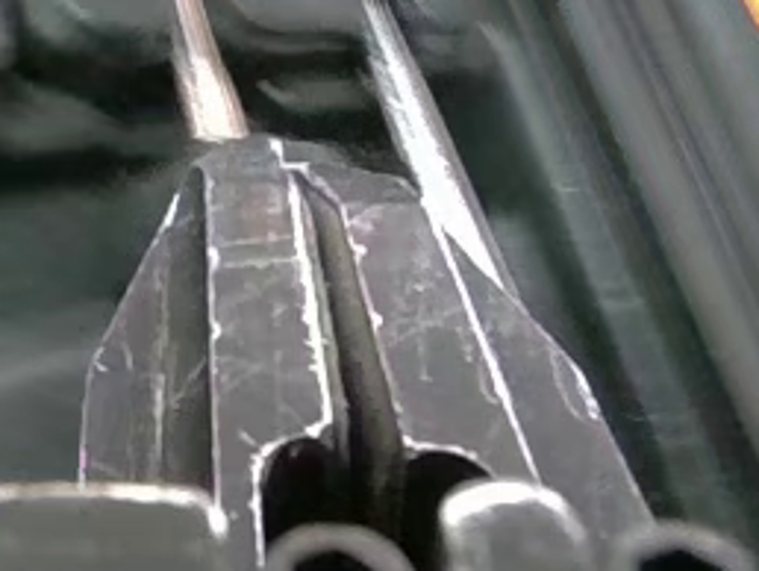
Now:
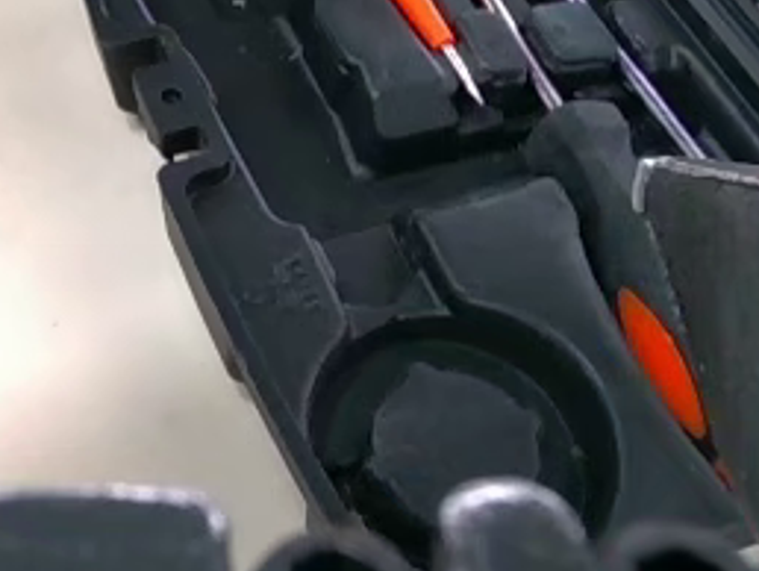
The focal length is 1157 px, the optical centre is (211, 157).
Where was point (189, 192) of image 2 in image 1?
out of view
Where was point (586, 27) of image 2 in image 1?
out of view
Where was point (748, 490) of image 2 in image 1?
on the gripper
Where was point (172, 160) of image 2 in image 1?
out of view
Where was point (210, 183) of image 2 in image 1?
out of view
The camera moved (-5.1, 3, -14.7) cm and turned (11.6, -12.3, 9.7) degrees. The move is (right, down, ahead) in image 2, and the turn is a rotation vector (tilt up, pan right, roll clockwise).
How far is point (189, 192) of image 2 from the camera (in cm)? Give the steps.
Match in image 1: out of view, so can't triangulate
Depth ≈ 23.8 cm
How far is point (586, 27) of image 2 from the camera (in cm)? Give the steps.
Match in image 1: out of view, so can't triangulate
Depth ≈ 27.6 cm
